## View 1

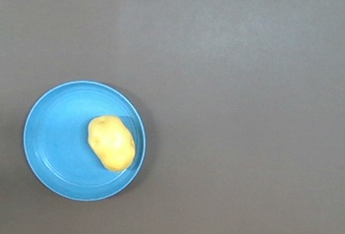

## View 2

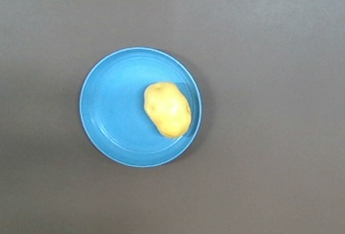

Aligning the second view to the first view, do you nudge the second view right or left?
left
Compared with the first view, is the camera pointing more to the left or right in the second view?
left
